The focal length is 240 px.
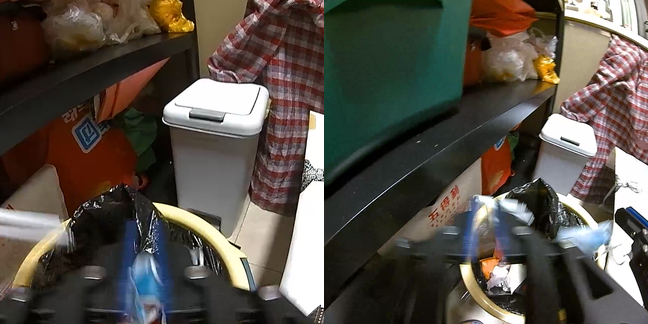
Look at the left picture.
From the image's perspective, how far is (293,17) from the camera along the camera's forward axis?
16.25 inches

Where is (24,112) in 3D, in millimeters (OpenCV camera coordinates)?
(-142, -53, 220)

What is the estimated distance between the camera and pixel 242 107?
1.400 ft

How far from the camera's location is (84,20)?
1.097 ft

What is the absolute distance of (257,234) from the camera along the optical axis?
0.595 metres

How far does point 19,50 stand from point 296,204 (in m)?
0.741

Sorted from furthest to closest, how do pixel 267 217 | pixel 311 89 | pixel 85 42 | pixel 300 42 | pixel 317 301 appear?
pixel 267 217, pixel 311 89, pixel 300 42, pixel 85 42, pixel 317 301

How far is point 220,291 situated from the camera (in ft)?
0.237

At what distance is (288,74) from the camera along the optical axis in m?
0.500

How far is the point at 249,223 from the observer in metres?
0.626

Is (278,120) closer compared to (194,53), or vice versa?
(278,120)

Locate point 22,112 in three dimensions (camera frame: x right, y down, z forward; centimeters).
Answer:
(-14.4, -5.2, 21.8)

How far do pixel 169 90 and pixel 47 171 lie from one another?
43.4cm

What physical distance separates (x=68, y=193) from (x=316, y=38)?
627mm

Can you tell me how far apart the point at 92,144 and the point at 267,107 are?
0.368 meters

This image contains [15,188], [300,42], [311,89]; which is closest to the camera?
[15,188]

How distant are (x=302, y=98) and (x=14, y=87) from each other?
62.3 centimetres

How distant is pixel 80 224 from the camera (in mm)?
297

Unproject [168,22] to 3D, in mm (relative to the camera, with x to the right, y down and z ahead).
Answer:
(21, -347, 532)

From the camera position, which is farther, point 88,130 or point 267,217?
point 267,217

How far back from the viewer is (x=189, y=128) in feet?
1.447

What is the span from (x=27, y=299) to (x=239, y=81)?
22.79 inches

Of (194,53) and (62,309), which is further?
(194,53)
